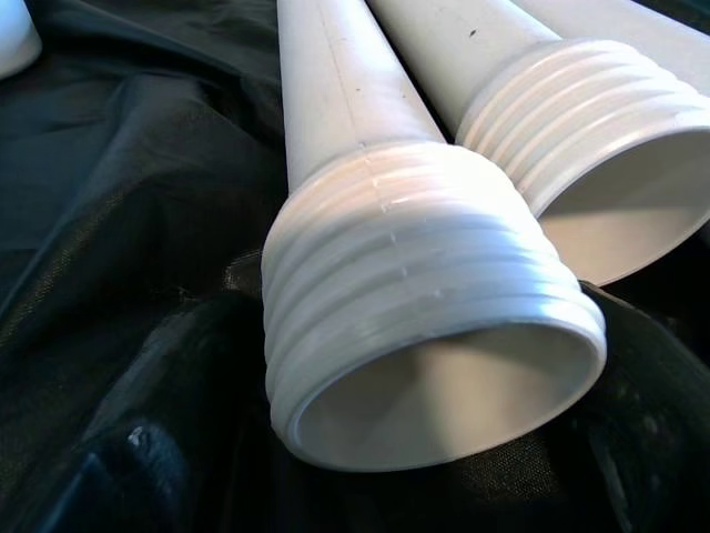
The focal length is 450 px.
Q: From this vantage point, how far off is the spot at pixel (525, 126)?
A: 7.1 cm
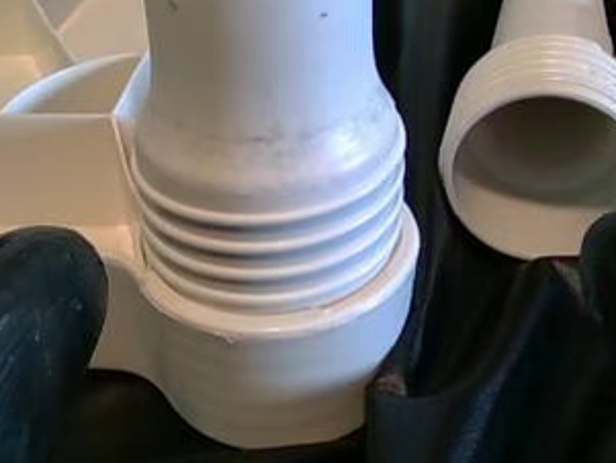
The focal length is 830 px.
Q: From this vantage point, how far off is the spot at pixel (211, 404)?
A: 15.2 cm
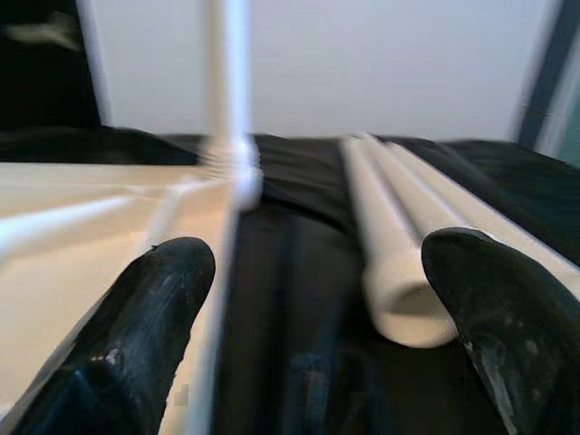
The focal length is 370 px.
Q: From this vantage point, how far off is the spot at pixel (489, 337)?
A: 7.2 cm
